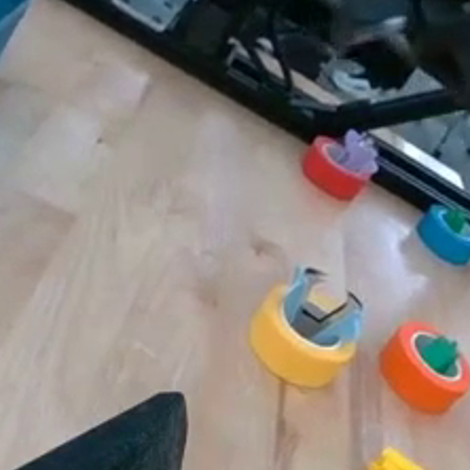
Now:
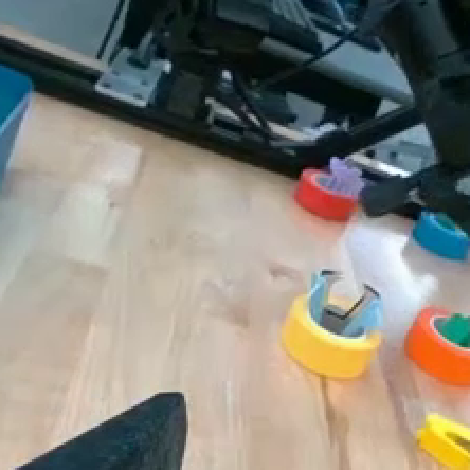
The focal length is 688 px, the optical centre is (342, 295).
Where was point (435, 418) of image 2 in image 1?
[392, 452]
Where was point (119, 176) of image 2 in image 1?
[116, 107]
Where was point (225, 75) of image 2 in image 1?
[258, 11]
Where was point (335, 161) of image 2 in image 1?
[352, 135]
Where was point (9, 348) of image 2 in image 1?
out of view
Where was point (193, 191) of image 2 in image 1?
[193, 138]
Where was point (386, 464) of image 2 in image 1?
out of view
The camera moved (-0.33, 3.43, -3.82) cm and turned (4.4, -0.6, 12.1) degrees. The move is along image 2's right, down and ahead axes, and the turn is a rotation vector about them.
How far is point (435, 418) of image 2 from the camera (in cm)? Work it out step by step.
Match in image 1: (392, 452)
Lens distortion: small
With the camera's turn undone = (392, 452) rotated by (-4.4, 0.6, -12.1) degrees = (438, 493)
Shift in y = 493 − 418 = 75 px
Pixels from centre = 493 − 295 = 198 px
Depth = (focal length × move down − pixels from centre × move ahead) ÷ shift = (688 × 3.43 − 198 × (-3.82)) ÷ 75 = (2359.84 − (-756.36)) ÷ 75 = 3116.2 ÷ 75 = 41.5 cm
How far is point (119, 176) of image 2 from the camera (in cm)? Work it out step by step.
Match in image 1: (116, 107)
Lens distortion: small
With the camera's turn undone = (116, 107) rotated by (-4.4, 0.6, -12.1) degrees = (99, 212)
Shift in y = 212 − 176 = 36 px
Pixels from centre = 212 − 295 = -83 px
Depth = (focal length × move down − pixels from centre × move ahead) ÷ shift = (688 × 3.43 − (-83) × (-3.82)) ÷ 36 = (2359.84 − 317.06) ÷ 36 = 2042.78 ÷ 36 = 56.7 cm
